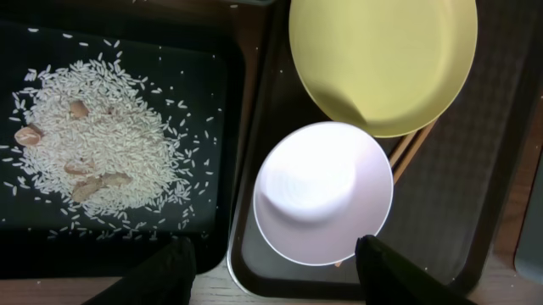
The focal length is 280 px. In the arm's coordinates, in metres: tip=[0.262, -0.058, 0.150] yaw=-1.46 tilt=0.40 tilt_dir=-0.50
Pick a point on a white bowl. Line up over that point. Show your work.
White bowl: at (325, 185)
Where the gripper would land: (232, 171)
Offset right in the picture ≈ 0.089 m
Offset up in the picture ≈ -0.019 m
Picture right, in the arm's axes = (cos(yaw), sin(yaw)) = (cos(-1.46), sin(-1.46)) = (0.111, -0.994)
Picture up, in the arm's axes = (-sin(yaw), cos(yaw)) = (0.994, 0.111)
Move = offset right × picture right + offset up × picture up = 0.089 × (0.111, -0.994) + (-0.019) × (0.994, 0.111) = (-0.009, -0.091) m
Goal = tip + move = (0.262, -0.058) + (-0.009, -0.091) = (0.253, -0.149) m
Distance to move = √((-0.009)² + (-0.091)²) = 0.091 m
Lined up before moving (within 0.02 m)? 0.091 ≥ 0.02, so no
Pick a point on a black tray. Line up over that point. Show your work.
Black tray: at (451, 189)
Where the gripper would land: (232, 171)
Offset right in the picture ≈ 0.244 m
Offset up in the picture ≈ -0.031 m
Picture right, in the arm's axes = (cos(yaw), sin(yaw)) = (cos(-1.46), sin(-1.46)) = (0.111, -0.994)
Picture up, in the arm's axes = (-sin(yaw), cos(yaw)) = (0.994, 0.111)
Move = offset right × picture right + offset up × picture up = 0.244 × (0.111, -0.994) + (-0.031) × (0.994, 0.111) = (-0.004, -0.246) m
Goal = tip + move = (0.262, -0.058) + (-0.004, -0.246) = (0.258, -0.304) m
Distance to move = √((-0.004)² + (-0.246)²) = 0.246 m
Lined up before moving (within 0.02 m)? 0.246 ≥ 0.02, so no
